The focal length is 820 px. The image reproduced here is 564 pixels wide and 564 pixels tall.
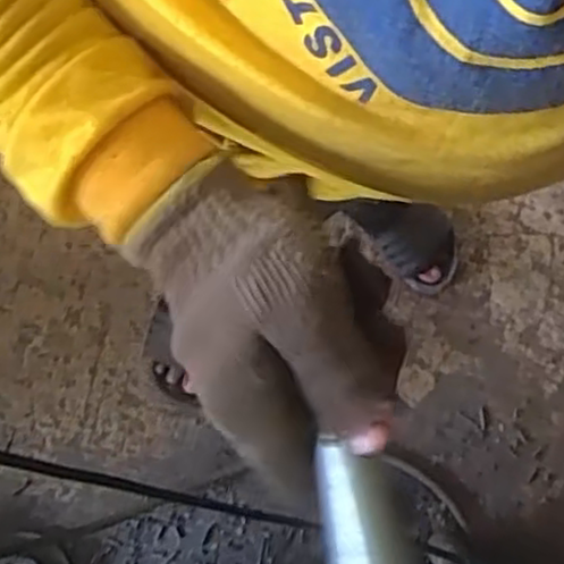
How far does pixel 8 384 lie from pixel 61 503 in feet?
0.604

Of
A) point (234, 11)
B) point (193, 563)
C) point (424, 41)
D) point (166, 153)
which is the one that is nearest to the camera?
point (424, 41)

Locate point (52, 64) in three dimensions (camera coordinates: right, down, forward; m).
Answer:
(-0.089, -0.085, 0.317)

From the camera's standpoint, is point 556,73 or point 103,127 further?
point 103,127

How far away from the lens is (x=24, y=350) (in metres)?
1.200

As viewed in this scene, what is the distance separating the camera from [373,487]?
0.989ft

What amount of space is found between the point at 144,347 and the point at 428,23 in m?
0.985

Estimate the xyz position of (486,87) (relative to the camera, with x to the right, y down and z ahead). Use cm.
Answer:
(6.8, -6.4, 27.1)

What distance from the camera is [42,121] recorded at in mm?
315

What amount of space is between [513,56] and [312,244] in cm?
9.6

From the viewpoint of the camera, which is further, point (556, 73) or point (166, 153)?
point (166, 153)

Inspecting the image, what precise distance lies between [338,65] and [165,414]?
3.164 ft

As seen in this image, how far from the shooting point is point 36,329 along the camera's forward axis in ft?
3.956

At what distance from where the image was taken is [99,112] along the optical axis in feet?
1.024

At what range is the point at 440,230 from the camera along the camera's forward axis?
3.971ft

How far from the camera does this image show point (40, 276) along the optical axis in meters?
1.219

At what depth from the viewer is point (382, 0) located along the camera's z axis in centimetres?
25.2

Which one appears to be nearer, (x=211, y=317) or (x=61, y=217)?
(x=211, y=317)

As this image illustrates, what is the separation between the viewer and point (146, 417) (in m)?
1.187

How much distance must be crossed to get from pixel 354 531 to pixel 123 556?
94.6 cm

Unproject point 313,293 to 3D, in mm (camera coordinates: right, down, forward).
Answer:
(11, 4, 293)

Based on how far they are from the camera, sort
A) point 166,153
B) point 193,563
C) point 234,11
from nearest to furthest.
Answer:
point 234,11
point 166,153
point 193,563

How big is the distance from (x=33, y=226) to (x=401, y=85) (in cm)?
104.1
